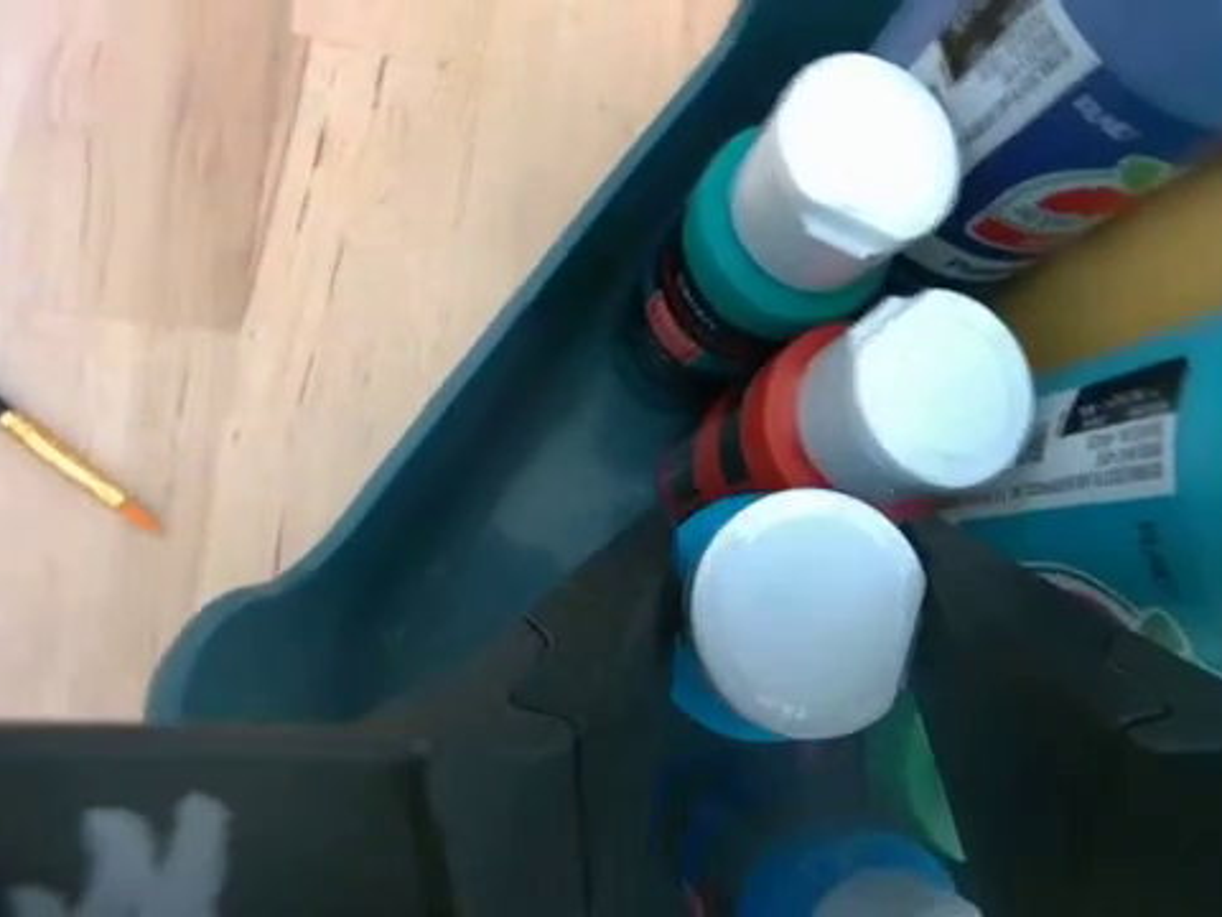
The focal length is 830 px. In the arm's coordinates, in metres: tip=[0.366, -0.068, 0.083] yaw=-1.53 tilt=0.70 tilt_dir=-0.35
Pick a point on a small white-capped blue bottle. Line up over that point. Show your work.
Small white-capped blue bottle: pixel (800, 607)
Spot straight below the gripper: (803, 603)
Offset right in the image ≈ -0.009 m
Offset up in the image ≈ -0.004 m
Image right, in the arm's axes = (cos(yaw), sin(yaw)) = (cos(-1.53), sin(-1.53)) = (0.041, -0.999)
Image up, in the arm's axes = (-sin(yaw), cos(yaw)) = (0.999, 0.041)
Move = offset right · image right + offset up · image up = -0.009 · (0.041, -0.999) + (-0.004) · (0.999, 0.041) = (-0.004, 0.009) m
Target = tip + move = (0.366, -0.068) + (-0.004, 0.009) = (0.362, -0.059) m
Length of the move = √((-0.004)² + 0.009²) = 0.010 m
Lined up to begin with (within 0.02 m)? 0.010 < 0.02, so yes
